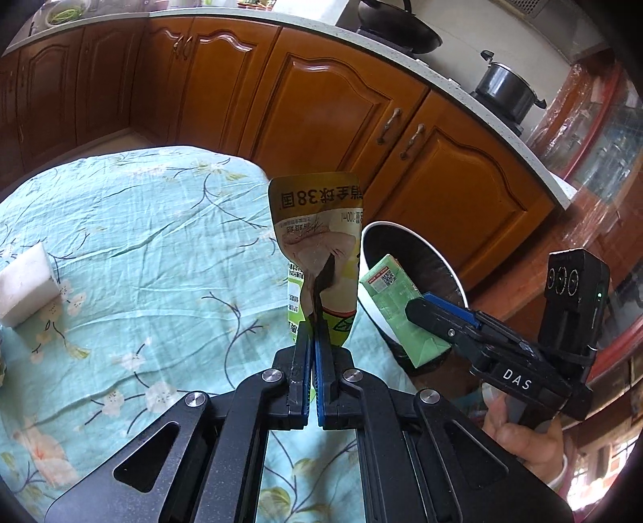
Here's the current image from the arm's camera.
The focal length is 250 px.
Given the point at <322, 472> and the point at <238, 102>, return the one closer to the camera.
Answer: point at <322, 472>
Given the point at <406, 330> and the point at <351, 210>, return the one closer to the camera.
Answer: point at <351, 210>
Given the point at <368, 151> and the point at <228, 263>, return the one closer to the camera.
Answer: point at <228, 263>
what is distance of the point at <216, 301> to the camera
Give it in cm. Number only.
Answer: 21
need distance the point at <368, 151> to the point at <322, 472>
Give it in cm. Number only.
Answer: 66
